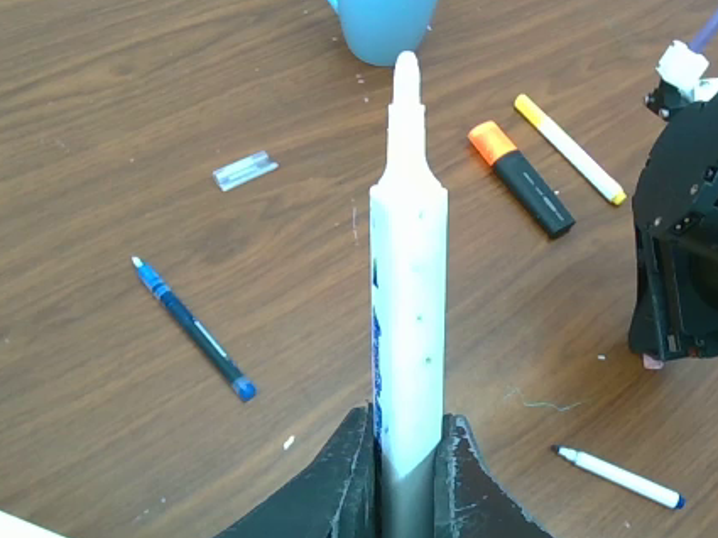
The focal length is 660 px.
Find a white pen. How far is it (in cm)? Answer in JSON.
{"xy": [580, 159], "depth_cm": 52.0}
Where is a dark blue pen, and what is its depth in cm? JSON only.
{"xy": [245, 389], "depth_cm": 38.7}
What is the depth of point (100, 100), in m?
0.472
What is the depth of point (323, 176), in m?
0.477
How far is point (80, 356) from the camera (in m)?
0.384
